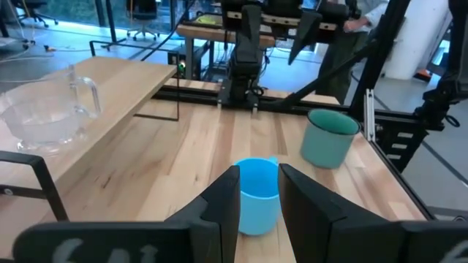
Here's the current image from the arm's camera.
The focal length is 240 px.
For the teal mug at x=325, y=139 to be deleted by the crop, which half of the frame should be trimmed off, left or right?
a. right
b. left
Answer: a
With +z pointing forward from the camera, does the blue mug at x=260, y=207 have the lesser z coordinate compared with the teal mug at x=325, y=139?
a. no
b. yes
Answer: b
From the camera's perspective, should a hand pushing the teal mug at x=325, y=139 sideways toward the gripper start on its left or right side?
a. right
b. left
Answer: a
